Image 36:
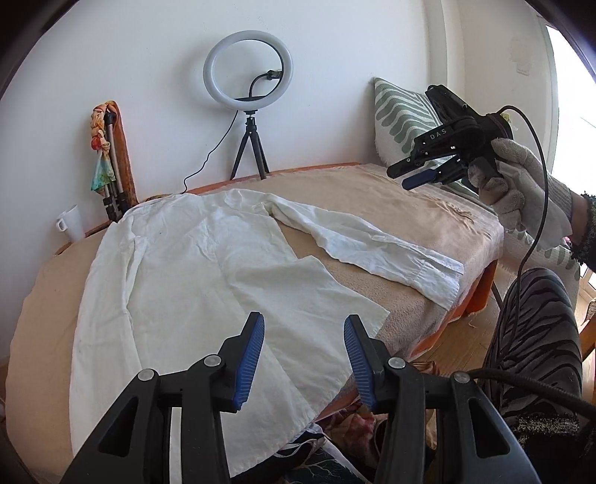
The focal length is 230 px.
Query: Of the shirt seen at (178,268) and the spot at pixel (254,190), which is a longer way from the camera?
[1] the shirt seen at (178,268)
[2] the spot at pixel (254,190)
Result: 2
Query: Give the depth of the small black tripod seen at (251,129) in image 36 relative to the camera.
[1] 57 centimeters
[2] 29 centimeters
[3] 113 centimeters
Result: 1
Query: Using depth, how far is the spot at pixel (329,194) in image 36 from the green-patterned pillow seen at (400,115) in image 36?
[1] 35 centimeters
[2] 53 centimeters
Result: 2
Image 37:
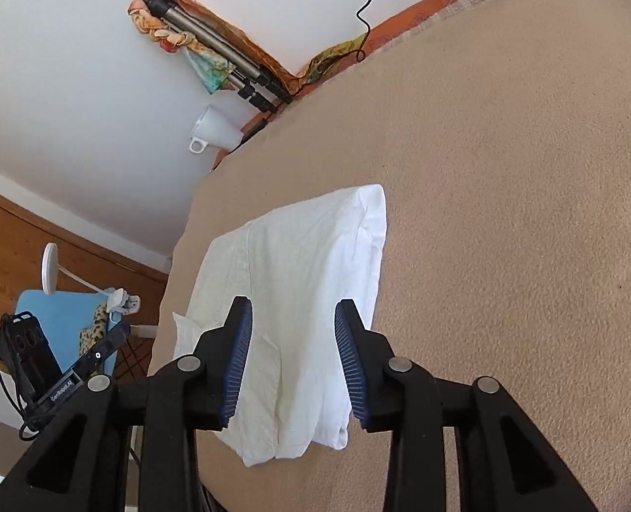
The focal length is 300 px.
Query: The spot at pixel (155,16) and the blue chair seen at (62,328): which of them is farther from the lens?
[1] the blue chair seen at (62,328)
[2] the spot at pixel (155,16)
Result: 1
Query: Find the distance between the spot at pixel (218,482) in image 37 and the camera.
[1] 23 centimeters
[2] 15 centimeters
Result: 1
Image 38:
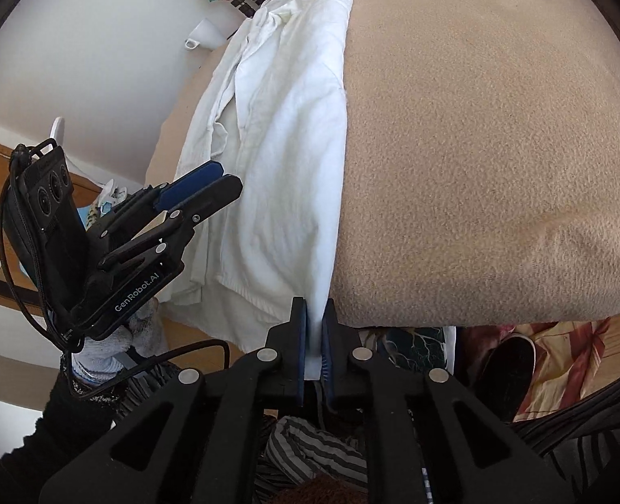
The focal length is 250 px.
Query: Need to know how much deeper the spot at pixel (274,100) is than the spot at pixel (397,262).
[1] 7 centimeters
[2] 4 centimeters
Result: 1
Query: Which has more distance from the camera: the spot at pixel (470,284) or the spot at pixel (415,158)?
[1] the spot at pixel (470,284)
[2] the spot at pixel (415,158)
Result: 2
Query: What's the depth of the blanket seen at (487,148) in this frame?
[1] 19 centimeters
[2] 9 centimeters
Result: 2
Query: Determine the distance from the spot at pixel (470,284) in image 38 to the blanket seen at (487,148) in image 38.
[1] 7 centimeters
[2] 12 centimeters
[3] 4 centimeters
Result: 1
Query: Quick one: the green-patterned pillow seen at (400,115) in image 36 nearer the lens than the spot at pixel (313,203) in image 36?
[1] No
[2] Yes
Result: 1
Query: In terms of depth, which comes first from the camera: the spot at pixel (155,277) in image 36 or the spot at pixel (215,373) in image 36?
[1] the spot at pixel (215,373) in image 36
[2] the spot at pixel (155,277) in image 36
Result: 1
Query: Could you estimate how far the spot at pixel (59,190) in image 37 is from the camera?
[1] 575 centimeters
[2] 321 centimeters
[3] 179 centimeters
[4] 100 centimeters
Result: 4
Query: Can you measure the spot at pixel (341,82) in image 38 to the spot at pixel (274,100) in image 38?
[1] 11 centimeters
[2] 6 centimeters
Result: 2
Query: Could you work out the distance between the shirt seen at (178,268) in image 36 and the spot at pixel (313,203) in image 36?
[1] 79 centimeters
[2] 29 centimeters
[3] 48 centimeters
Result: 2
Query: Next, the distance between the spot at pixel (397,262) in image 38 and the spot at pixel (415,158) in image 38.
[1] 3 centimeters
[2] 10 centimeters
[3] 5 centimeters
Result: 3
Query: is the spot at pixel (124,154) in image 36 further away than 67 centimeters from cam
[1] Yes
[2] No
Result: 2
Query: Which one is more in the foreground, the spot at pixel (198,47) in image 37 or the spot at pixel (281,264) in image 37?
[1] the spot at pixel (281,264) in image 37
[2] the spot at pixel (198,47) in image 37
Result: 1
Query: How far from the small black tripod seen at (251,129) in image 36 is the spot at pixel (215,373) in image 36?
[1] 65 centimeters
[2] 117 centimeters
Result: 1
